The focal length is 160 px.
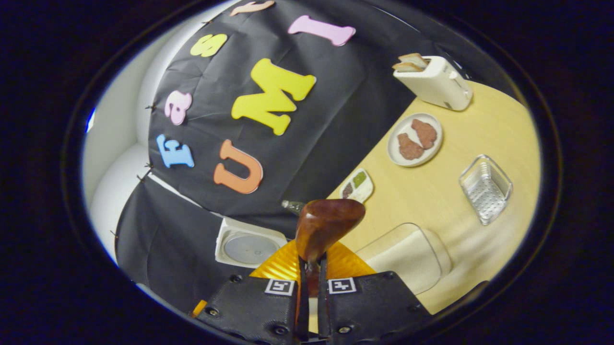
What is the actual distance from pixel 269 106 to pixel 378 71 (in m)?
0.532

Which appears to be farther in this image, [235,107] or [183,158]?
[183,158]

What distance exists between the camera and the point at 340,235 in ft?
0.257

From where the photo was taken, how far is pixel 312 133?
0.695m

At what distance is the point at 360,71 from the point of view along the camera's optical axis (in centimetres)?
49.4

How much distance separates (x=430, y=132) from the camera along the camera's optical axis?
329mm

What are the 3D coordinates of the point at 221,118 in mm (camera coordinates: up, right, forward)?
(341, -459, 668)

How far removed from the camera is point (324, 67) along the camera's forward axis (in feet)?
1.661

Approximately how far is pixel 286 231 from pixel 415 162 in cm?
98.2

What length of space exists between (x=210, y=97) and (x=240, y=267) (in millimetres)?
1301

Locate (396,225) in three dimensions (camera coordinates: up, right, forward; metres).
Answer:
(-0.150, 0.231, 0.345)

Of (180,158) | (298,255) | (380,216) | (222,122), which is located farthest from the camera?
(180,158)

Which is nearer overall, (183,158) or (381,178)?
(381,178)

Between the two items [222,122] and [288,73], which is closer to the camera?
[288,73]

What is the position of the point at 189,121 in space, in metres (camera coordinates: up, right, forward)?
(0.370, -0.722, 0.669)

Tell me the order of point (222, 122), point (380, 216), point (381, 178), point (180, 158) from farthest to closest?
point (180, 158), point (222, 122), point (381, 178), point (380, 216)

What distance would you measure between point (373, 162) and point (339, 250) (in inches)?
20.84

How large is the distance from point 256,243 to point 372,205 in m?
0.400

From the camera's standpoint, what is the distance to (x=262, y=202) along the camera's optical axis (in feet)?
3.052

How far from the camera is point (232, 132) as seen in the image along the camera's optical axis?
713 mm

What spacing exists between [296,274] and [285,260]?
1.9 centimetres

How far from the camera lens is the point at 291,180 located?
838 millimetres

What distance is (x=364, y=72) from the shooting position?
1.612 feet
